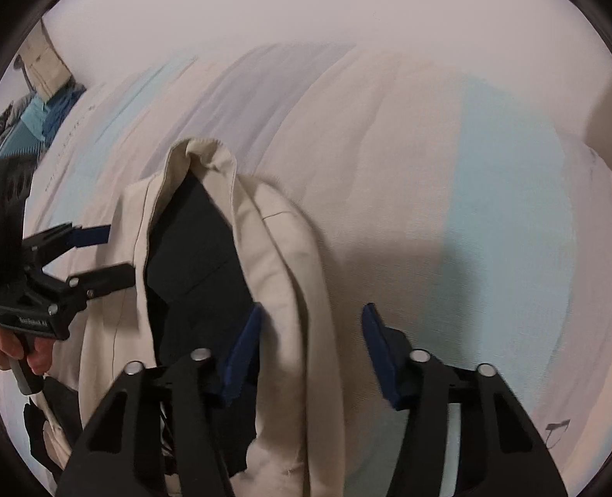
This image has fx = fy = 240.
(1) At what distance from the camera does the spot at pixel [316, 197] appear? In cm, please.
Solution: ~18.3 centimeters
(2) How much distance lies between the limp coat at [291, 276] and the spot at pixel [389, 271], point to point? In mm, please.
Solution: ~73 millimeters
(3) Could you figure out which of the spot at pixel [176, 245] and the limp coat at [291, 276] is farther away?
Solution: the spot at pixel [176, 245]
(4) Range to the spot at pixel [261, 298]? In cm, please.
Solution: ~12.3 centimeters
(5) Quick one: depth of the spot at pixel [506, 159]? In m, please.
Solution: ~0.170 meters
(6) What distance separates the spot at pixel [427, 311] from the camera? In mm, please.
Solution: ~147 millimeters
